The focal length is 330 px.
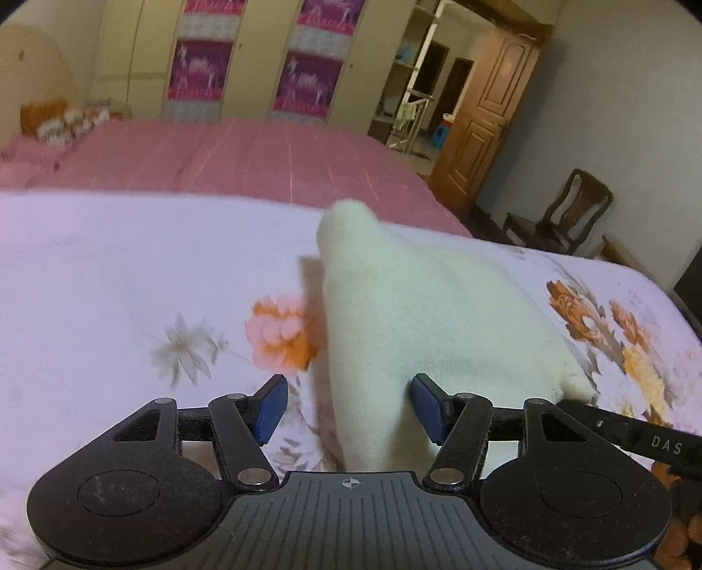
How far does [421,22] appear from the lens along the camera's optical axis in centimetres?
181.4

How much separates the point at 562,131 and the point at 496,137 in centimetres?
60.6

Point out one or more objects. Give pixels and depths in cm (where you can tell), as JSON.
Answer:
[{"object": "wooden door", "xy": [487, 114], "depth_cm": 249.3}, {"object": "pink quilt", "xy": [246, 158], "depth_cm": 119.2}, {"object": "pale floral bedspread", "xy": [110, 285]}, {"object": "dark chair", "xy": [566, 215], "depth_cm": 204.4}]

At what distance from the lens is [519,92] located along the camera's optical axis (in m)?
2.085

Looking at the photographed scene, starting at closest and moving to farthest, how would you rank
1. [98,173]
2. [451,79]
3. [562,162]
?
1. [98,173]
2. [562,162]
3. [451,79]

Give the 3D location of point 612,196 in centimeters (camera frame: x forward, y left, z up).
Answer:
(165.3, -181.1, 72.6)

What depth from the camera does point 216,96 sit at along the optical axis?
171.1cm

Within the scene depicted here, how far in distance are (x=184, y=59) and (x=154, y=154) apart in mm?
980

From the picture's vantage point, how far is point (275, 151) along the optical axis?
1322mm

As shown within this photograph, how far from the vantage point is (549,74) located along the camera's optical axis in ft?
6.439

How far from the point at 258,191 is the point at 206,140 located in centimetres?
60.1

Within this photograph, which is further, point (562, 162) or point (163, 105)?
point (562, 162)

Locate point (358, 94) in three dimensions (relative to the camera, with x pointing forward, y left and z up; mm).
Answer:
(1992, -66, 1450)

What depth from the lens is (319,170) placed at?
1.259 meters

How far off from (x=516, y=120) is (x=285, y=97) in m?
2.044

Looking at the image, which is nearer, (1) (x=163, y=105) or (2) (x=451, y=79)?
(1) (x=163, y=105)

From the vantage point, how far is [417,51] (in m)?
2.070

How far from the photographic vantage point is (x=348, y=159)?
4.794ft
